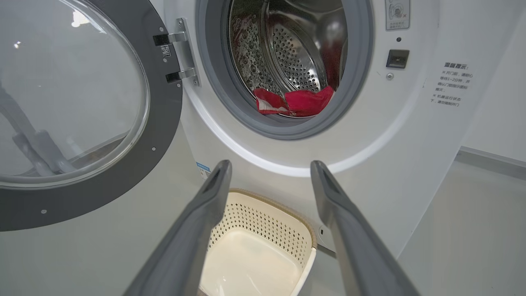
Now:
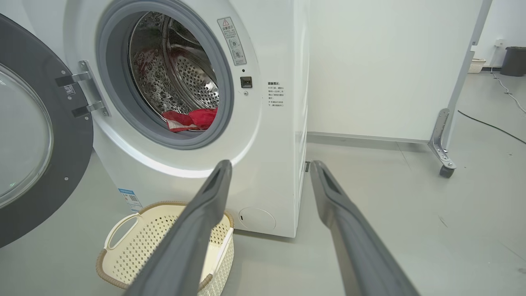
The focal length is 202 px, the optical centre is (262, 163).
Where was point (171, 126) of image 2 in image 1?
[261, 106]
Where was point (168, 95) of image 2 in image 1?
[258, 70]
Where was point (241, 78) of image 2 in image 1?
[391, 51]
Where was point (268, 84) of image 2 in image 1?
[444, 65]
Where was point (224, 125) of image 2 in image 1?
[337, 117]
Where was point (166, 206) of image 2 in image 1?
[240, 194]
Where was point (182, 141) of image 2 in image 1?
[272, 127]
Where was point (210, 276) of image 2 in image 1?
out of view
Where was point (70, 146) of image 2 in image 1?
[158, 115]
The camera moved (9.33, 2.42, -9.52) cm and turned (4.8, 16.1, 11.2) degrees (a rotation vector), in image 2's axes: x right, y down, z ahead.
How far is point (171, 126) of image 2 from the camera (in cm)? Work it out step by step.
Same point in image 1: (261, 106)
Lens distortion: small
Without the rotation = (261, 106) rotated by (-4.8, -16.1, -11.2) degrees = (194, 129)
Parallax in x = 194 - 171 = 23 px
Pixels from centre = 194 - 262 = -68 px
Depth = (focal length × move right - pixels from centre × move ahead) / parallax = (202 × 9.33 - (-68) × (-9.52)) / 23 = (1884.66 - 647.36) / 23 = 1237.3 / 23 = 53.8 cm
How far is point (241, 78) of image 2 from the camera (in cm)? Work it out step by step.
Same point in image 1: (391, 51)
Lens distortion: small
Without the rotation = (391, 51) rotated by (-4.8, -16.1, -11.2) degrees = (300, 68)
Parallax in x = 300 - 241 = 59 px
Pixels from centre = 300 - 262 = 38 px
Depth = (focal length × move right - pixels from centre × move ahead) / parallax = (202 × 9.33 - 38 × (-9.52)) / 59 = (1884.66 - (-361.76)) / 59 = 2246.42 / 59 = 38.1 cm
